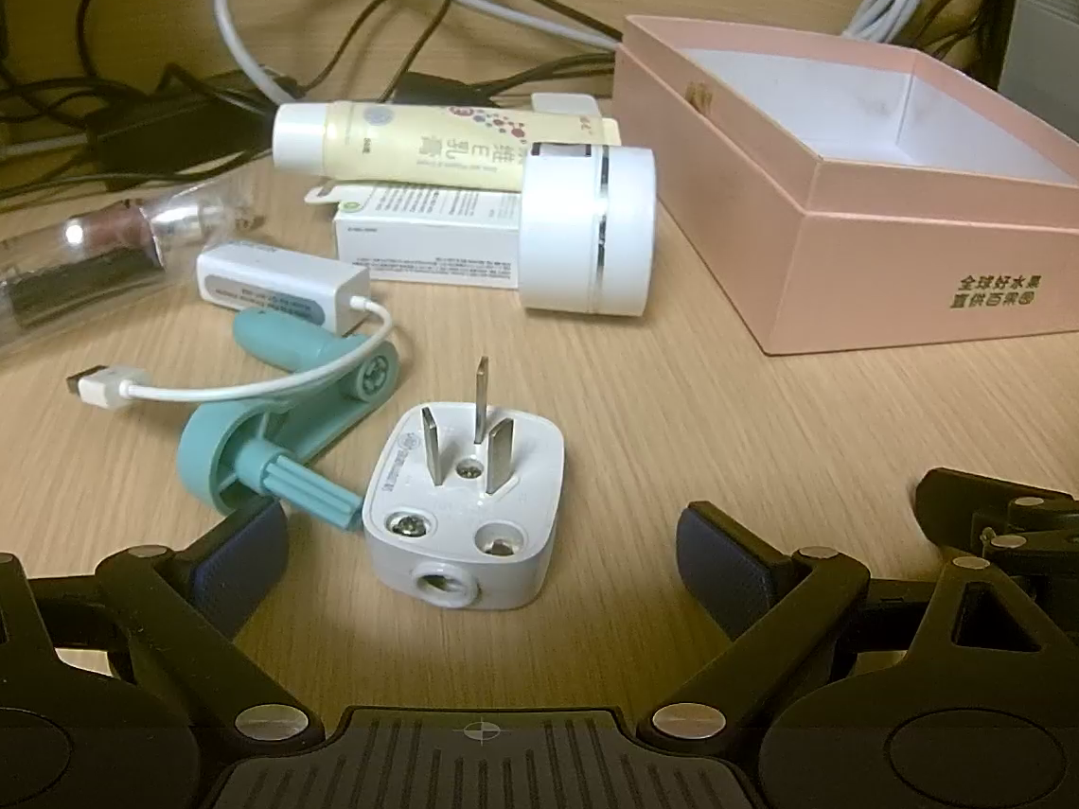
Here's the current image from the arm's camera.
Question: width of the plug seen at (x=458, y=513), in cm?
Answer: Roughly 3.9 cm.

Question: Is the pink box nearer the camera than the plug seen at (x=458, y=513), or is it the reverse?
Answer: The plug.

Question: I need the actual distance from the plug seen at (x=458, y=513) to the pink box seen at (x=863, y=197), not the on-screen one. Measure in cm.
Answer: Roughly 14.3 cm.

